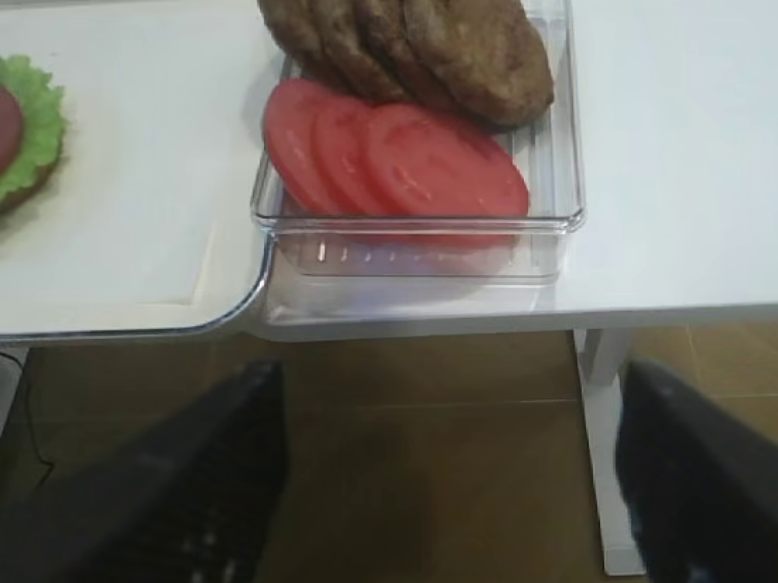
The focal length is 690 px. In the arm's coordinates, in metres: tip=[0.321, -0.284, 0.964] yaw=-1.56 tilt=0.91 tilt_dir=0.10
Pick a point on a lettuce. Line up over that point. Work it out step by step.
Lettuce: at (41, 122)
Where the gripper would land: (495, 547)
Offset right in the image ~ -0.216 m
Offset up in the image ~ 0.195 m
Image right, in the arm's axes = (cos(yaw), sin(yaw)) = (cos(-1.56), sin(-1.56)) = (0.011, -1.000)
Image up, in the arm's axes = (-sin(yaw), cos(yaw)) = (1.000, 0.011)
Move = offset right * image right + offset up * image up = -0.216 * (0.011, -1.000) + 0.195 * (1.000, 0.011) = (0.193, 0.218) m
New position = tip + move = (0.321, -0.284) + (0.193, 0.218) = (0.514, -0.066) m
Length of the move = sqrt(0.193**2 + 0.218**2) = 0.291 m
Lined up before moving (within 0.02 m)? 0.291 >= 0.02, so no
